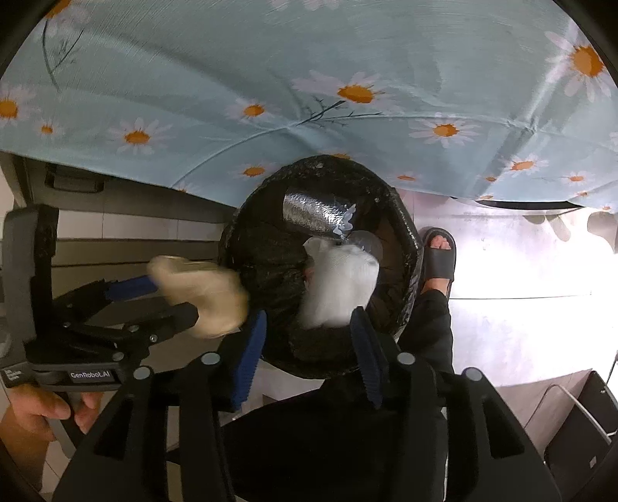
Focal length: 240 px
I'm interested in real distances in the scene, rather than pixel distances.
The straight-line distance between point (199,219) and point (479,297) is 105.4 cm.
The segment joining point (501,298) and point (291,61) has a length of 83.2 cm.
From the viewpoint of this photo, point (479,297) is 60.5 cm away.
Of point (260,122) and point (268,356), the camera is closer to point (260,122).
